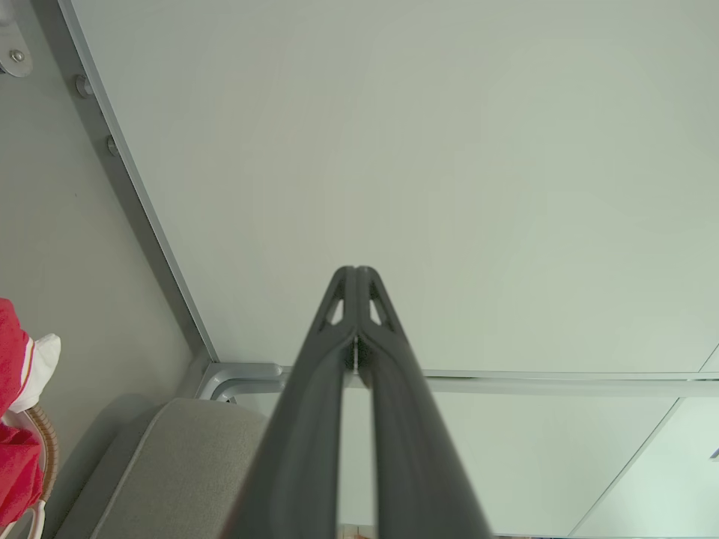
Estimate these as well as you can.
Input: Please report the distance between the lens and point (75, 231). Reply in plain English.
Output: From where the picture was taken, point (75, 231) is about 57 cm away.
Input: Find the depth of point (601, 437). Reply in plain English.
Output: The estimated depth of point (601, 437) from the camera is 100 cm.
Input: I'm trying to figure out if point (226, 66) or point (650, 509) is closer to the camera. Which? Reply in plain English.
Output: In the comparison between point (226, 66) and point (650, 509), the closer to the camera is point (226, 66).
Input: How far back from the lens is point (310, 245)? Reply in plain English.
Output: Point (310, 245) lies at roughly 68 cm from the camera.
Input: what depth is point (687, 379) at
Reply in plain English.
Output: The camera's distance to point (687, 379) comes out to 81 cm.
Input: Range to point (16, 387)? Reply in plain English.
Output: Point (16, 387) sits 31 cm from the camera.
